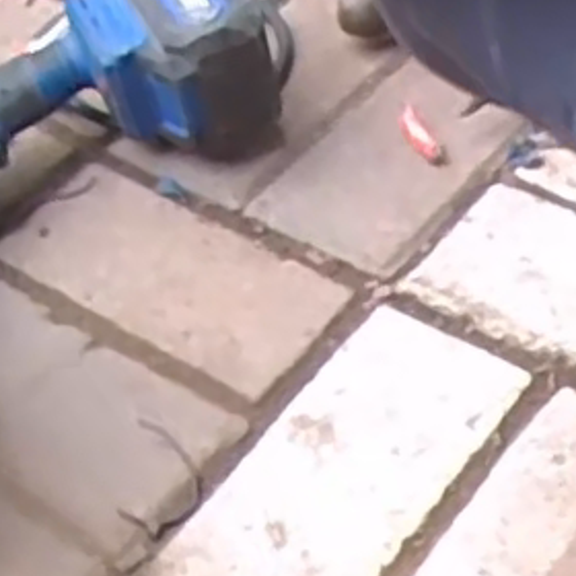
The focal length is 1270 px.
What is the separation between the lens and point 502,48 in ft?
1.25

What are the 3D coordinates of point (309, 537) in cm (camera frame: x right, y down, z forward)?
(0.9, 10.7, 53.8)

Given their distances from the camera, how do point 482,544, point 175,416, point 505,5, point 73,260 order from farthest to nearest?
point 73,260
point 175,416
point 482,544
point 505,5

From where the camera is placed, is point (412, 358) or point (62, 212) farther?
point (62, 212)

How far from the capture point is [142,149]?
27.58 inches

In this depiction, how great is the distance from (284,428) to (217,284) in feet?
0.32

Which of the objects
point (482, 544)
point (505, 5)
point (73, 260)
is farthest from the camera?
point (73, 260)

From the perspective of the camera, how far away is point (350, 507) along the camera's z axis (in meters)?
0.55

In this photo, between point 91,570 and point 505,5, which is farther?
point 91,570

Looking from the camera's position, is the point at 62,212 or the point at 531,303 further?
the point at 62,212

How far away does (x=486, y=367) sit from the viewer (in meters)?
0.59

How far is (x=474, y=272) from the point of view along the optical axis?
0.63 meters

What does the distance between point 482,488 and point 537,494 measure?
2.4 cm

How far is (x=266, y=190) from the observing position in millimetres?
682

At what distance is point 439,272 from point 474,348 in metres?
0.05

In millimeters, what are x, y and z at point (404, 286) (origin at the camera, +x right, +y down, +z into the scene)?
(58, 0, 632)

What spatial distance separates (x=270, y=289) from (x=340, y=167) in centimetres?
8.7

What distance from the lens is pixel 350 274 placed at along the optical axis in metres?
0.64

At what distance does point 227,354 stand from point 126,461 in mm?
76

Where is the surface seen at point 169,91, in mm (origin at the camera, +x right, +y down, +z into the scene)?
(-60, -99, 656)

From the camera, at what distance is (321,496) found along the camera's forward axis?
55.2 centimetres

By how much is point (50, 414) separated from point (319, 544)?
14.3 cm

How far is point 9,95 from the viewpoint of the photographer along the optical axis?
2.194 feet
